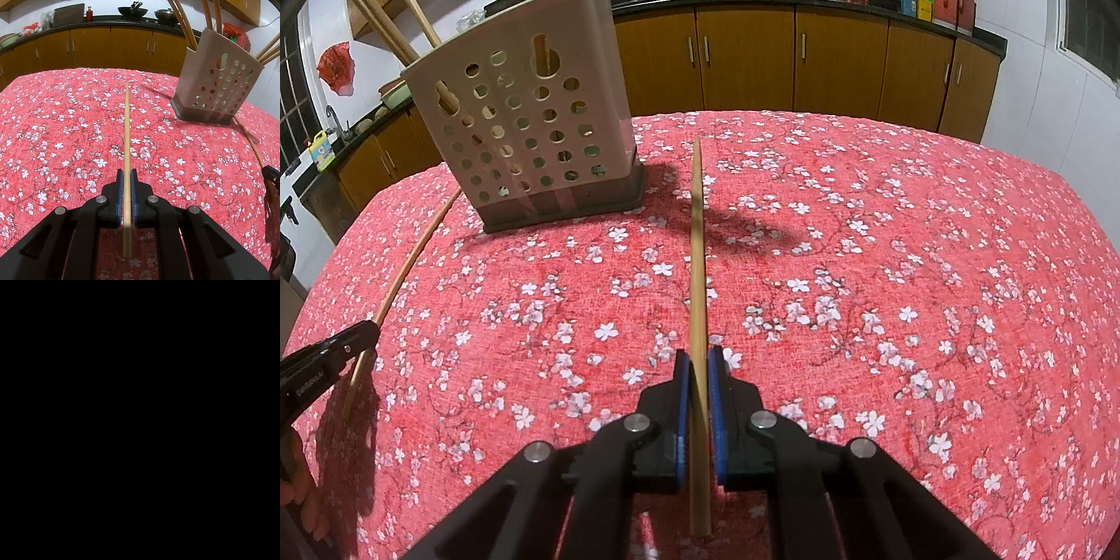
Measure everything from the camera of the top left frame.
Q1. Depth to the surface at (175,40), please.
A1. about 961 mm

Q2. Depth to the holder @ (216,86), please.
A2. about 156 mm

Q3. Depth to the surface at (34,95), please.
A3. about 191 mm

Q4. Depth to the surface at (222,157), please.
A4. about 166 mm

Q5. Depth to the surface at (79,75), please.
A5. about 251 mm

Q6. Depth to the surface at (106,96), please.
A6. about 211 mm

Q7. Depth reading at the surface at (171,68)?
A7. about 1198 mm

